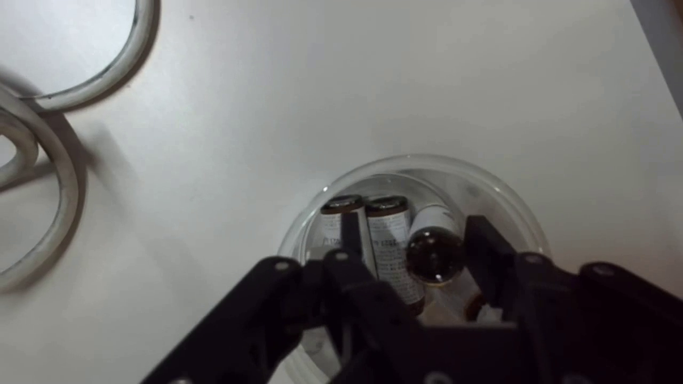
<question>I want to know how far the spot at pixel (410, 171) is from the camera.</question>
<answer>22.9 centimeters.</answer>
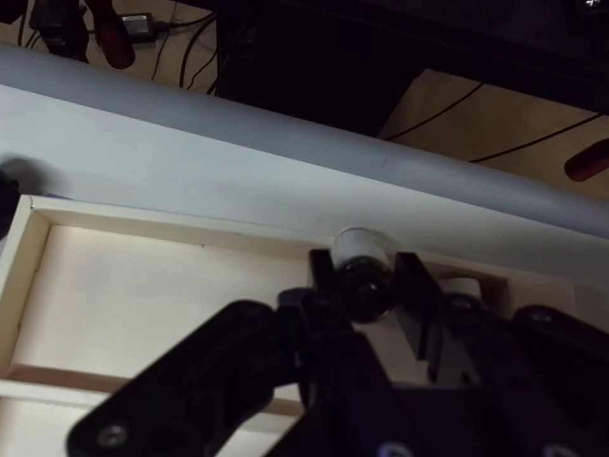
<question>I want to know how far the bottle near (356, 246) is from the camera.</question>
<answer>17.6 centimeters.</answer>
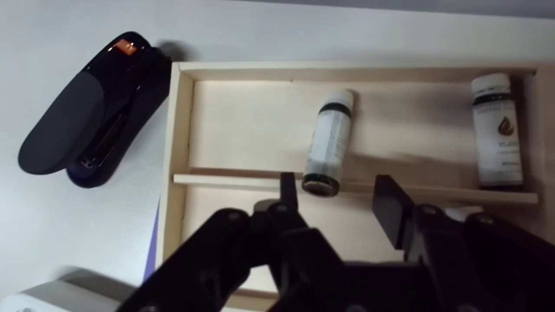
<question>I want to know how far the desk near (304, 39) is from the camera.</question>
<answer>26.2 centimeters.</answer>
